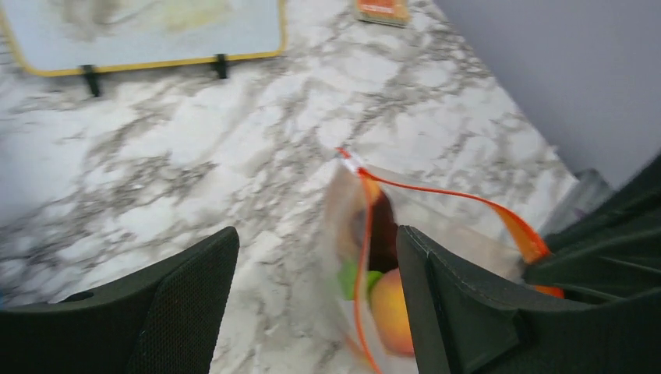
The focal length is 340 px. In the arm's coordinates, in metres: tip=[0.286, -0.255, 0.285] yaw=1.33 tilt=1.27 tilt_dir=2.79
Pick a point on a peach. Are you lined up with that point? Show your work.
Peach: at (389, 313)
Where the gripper would land, going straight down: (246, 289)
Gap right in the picture ≈ 0.105 m
Gap up in the picture ≈ -0.030 m
Picture right, in the arm's axes = (cos(yaw), sin(yaw)) = (cos(1.33), sin(1.33)) = (0.238, 0.971)
Picture up, in the arm's axes = (-sin(yaw), cos(yaw)) = (-0.971, 0.238)
Move = gap right · picture right + gap up · picture up = 0.105 · (0.238, 0.971) + (-0.030) · (-0.971, 0.238) = (0.054, 0.095) m
New position = tip + move = (0.286, -0.255) + (0.054, 0.095) = (0.340, -0.160) m
Length of the move = √(0.054² + 0.095²) = 0.109 m
Lined up (within 0.02 m)? 0.109 ≥ 0.02, so no
